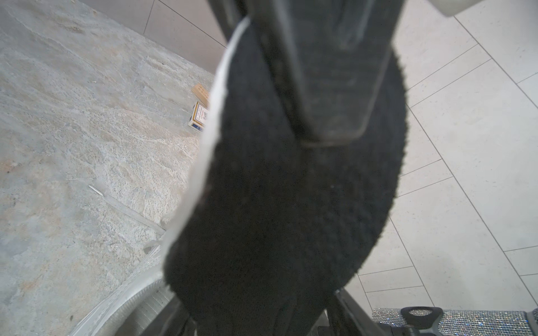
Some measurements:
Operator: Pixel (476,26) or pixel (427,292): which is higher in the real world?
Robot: pixel (476,26)
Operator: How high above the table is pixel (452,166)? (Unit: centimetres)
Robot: 34.0 cm
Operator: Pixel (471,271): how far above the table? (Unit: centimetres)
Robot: 27.6 cm
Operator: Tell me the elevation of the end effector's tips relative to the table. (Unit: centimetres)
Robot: 21.0 cm
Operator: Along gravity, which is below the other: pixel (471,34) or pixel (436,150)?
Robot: pixel (436,150)
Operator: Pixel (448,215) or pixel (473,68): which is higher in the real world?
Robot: pixel (473,68)
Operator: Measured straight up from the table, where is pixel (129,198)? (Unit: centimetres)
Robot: 0.0 cm
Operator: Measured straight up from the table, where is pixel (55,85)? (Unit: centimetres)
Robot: 0.0 cm
